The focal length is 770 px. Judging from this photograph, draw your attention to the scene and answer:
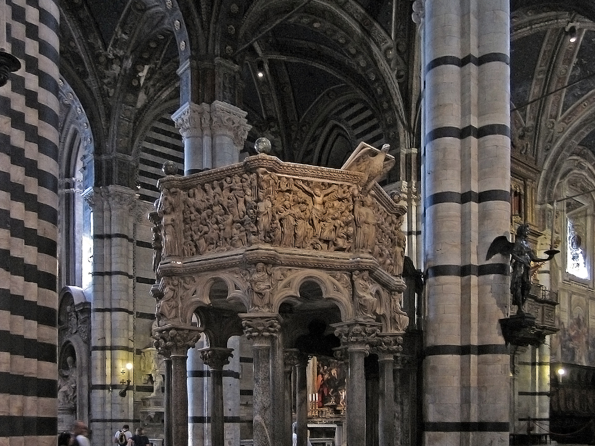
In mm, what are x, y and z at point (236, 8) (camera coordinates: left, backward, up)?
(1401, -17910, 4966)

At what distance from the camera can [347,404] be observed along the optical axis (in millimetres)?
9295

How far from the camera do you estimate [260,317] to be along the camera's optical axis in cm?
873

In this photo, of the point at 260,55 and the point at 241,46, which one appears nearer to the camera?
the point at 241,46

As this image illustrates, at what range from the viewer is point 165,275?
945 centimetres

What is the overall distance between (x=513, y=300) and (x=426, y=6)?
4998 millimetres

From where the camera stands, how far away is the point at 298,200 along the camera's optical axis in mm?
9290

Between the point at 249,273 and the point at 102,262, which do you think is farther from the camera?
the point at 102,262

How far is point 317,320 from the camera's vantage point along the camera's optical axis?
1178 centimetres

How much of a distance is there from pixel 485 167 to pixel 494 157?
20 centimetres

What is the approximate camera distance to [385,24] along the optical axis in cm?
2037

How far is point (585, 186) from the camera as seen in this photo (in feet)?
101

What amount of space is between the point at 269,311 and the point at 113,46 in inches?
575

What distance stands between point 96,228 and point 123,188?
1402 millimetres

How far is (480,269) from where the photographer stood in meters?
11.9

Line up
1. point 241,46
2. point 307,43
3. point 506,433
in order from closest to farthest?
point 506,433, point 241,46, point 307,43

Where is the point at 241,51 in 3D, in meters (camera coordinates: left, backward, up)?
(1.33, -18.27, 4.06)

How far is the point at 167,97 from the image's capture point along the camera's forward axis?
23.5 metres

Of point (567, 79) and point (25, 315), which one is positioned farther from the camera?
point (567, 79)

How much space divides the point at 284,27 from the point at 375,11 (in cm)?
277

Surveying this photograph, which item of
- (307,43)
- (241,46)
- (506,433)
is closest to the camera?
(506,433)

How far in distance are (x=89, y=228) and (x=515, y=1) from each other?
47.9ft

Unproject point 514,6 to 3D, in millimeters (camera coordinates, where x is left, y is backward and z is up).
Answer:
(-5140, -18424, 5131)
